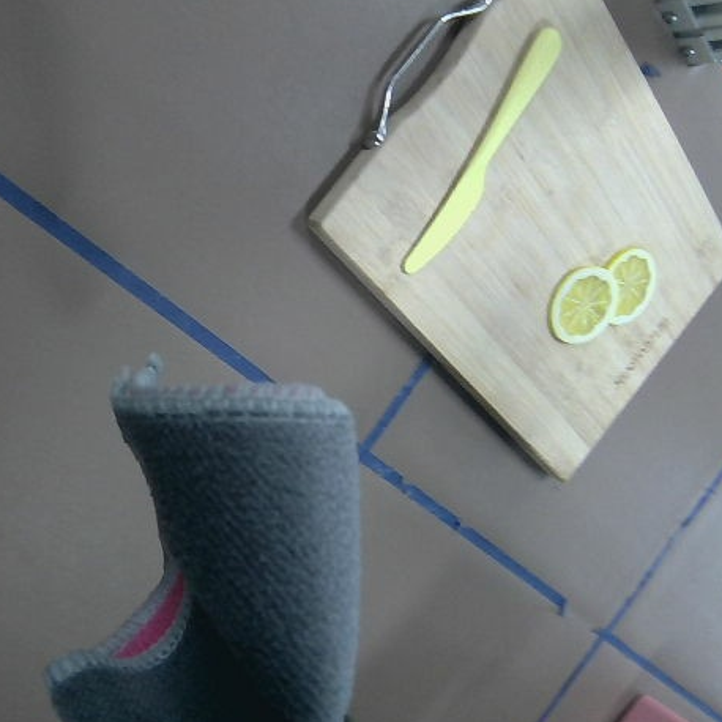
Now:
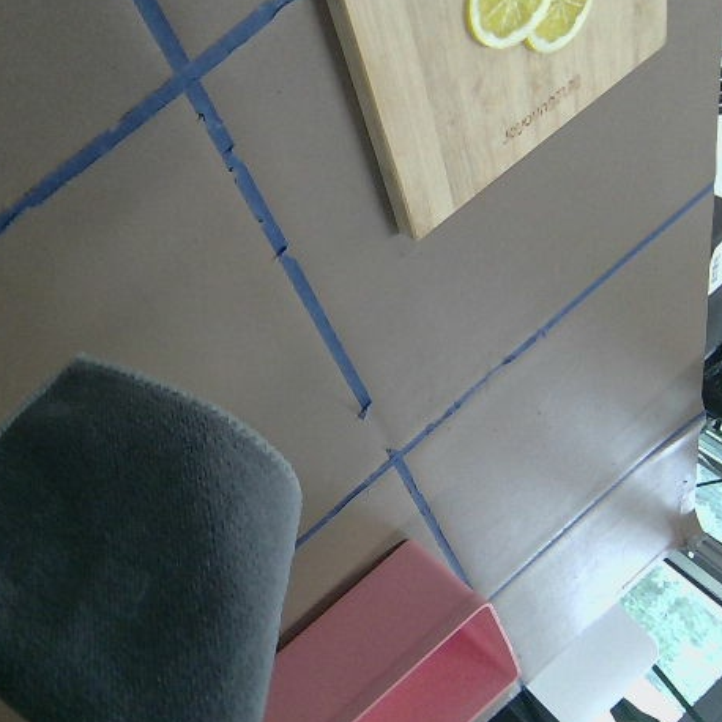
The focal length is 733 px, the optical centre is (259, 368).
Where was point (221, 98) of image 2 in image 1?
[387, 454]
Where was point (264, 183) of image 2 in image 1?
[431, 490]
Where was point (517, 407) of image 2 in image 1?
[710, 555]
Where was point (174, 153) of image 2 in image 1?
[363, 500]
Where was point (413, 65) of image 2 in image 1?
[522, 379]
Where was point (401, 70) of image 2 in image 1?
[513, 386]
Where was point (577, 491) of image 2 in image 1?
out of view
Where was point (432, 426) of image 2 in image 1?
[631, 598]
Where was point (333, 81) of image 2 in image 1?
[464, 407]
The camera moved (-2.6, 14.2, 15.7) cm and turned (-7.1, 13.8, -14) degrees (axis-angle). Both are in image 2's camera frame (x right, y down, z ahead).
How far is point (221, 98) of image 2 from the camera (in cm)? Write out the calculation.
Same point in image 1: (387, 454)
Lens distortion: small
Corrected for the turn = (387, 454) rotated by (7.1, -13.8, 14) degrees = (197, 369)
Disparity in y = 369 - 98 = 271 px
Pixels from centre = 369 - 368 = 1 px
Depth = (focal length * move down - pixels from centre * move ahead) / disparity = (733 * 14.2 - 1 * 15.7) / 271 = (10408.6 - 15.7) / 271 = 10392.9 / 271 = 38.4 cm
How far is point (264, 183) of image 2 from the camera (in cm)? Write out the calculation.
Same point in image 1: (431, 490)
Lens distortion: small
Corrected for the turn = (431, 490) rotated by (7.1, -13.8, 14) degrees = (229, 412)
Disparity in y = 412 - 183 = 229 px
Pixels from centre = 412 - 368 = 44 px
Depth = (focal length * move down - pixels from centre * move ahead) / disparity = (733 * 14.2 - 44 * 15.7) / 229 = (10408.6 - 690.8) / 229 = 9717.8 / 229 = 42.4 cm
